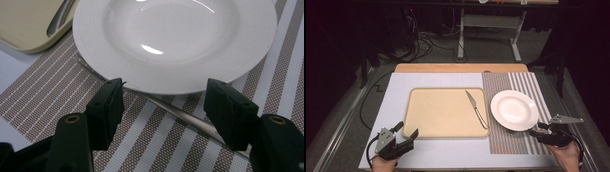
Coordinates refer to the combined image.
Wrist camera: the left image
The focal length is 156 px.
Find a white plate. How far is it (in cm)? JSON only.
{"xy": [172, 43], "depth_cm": 18.4}
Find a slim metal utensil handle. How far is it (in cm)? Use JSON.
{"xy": [186, 116], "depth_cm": 14.8}
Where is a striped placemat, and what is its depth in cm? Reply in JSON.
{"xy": [46, 93], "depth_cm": 17.4}
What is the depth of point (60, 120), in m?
0.066
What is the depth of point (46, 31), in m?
0.207
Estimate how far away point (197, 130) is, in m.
0.145
